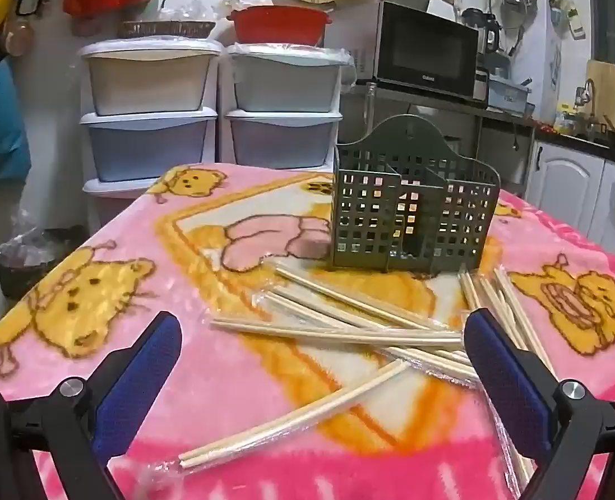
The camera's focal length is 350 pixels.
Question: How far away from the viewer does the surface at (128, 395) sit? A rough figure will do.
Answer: approximately 76 millimeters

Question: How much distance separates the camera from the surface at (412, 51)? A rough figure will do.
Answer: approximately 904 millimeters

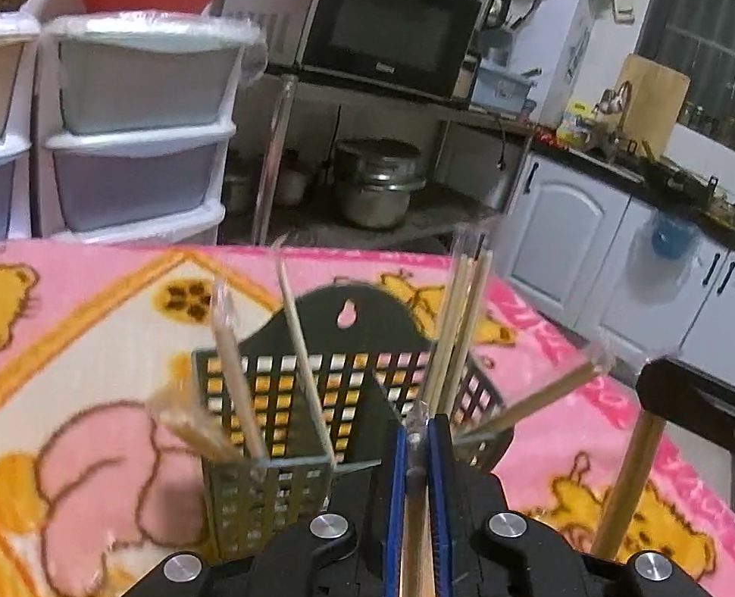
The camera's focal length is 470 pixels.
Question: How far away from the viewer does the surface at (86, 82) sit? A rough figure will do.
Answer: approximately 522 millimeters

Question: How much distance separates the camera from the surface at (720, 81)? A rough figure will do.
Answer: approximately 1590 millimeters

